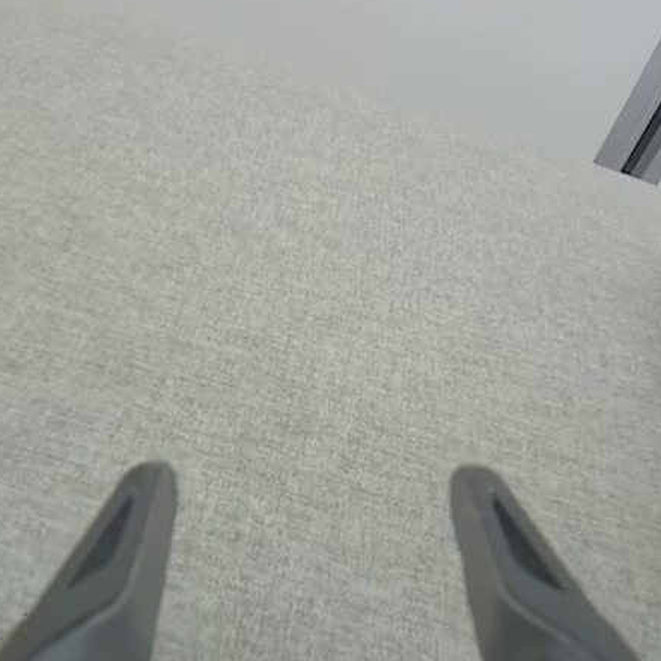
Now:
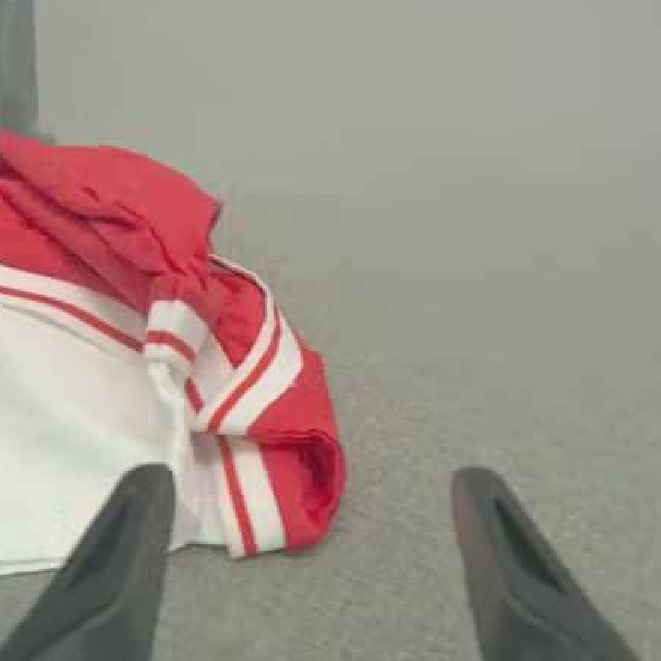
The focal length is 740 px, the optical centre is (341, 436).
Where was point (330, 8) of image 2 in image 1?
out of view
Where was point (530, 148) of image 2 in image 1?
out of view
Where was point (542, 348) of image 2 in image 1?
[132, 92]
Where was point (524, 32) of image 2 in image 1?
out of view
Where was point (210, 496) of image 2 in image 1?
out of view
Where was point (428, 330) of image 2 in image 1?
out of view
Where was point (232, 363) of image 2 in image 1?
out of view
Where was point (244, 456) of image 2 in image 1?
out of view
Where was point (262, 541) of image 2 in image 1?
out of view
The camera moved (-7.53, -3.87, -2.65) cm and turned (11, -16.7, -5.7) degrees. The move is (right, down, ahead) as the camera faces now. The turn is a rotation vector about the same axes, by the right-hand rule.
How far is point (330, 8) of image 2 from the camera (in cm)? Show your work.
Match in image 1: out of view, so can't triangulate
Depth ≈ 71.0 cm
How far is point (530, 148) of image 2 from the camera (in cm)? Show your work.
Match in image 1: out of view, so can't triangulate
Depth ≈ 70.3 cm
